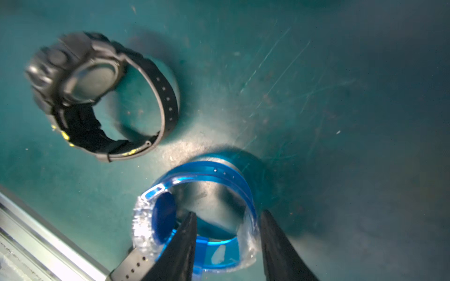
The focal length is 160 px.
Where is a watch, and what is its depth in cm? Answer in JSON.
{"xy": [77, 69], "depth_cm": 9.1}
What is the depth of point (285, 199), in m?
0.108
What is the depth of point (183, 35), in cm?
11.6
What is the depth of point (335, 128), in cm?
9.8
